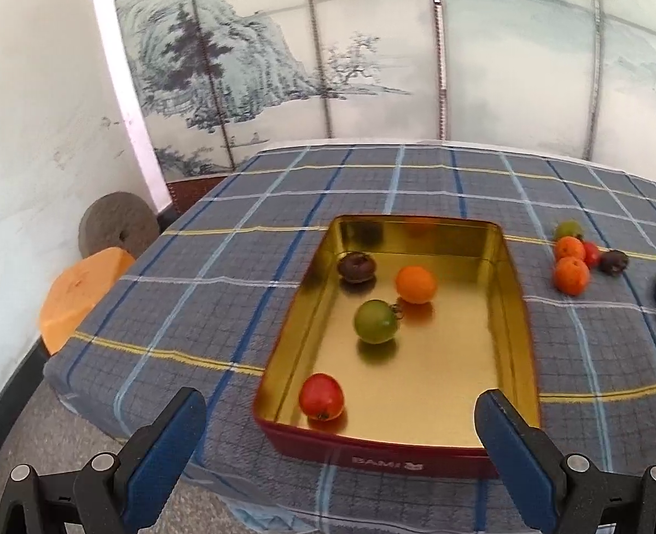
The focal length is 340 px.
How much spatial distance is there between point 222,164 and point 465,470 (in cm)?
159.2

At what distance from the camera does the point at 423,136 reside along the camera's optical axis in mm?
1012

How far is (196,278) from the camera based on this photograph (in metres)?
0.39

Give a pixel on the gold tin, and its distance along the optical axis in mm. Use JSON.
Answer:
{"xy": [515, 307], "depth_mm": 237}

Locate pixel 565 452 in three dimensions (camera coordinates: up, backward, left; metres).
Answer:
(-0.126, -0.165, -0.167)

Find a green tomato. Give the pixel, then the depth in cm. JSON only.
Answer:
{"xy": [375, 321], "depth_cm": 25.6}

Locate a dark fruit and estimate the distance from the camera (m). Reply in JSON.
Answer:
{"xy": [613, 262], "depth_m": 0.276}

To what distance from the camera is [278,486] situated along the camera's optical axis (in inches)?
7.44

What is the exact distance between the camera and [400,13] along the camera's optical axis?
0.80 metres

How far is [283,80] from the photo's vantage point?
1180mm

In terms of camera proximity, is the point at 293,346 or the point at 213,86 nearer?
the point at 293,346

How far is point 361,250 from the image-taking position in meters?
0.37

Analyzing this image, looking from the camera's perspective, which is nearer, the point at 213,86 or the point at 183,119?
the point at 213,86

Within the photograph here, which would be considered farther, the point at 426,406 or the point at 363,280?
the point at 363,280

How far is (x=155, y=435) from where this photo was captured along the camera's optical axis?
2.86 inches

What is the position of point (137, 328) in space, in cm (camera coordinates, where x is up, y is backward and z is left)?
(-6.5, -33.0, 21.5)

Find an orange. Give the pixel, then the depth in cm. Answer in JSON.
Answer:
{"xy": [415, 285], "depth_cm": 28.6}

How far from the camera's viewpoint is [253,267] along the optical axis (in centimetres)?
38.4

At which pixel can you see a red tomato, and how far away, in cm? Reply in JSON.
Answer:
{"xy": [320, 397], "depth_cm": 21.1}

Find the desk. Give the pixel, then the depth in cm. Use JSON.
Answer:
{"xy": [228, 274], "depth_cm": 38.0}

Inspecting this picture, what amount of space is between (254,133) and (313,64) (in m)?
0.41

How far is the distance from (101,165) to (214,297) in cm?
150.9

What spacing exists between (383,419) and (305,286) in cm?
12.3
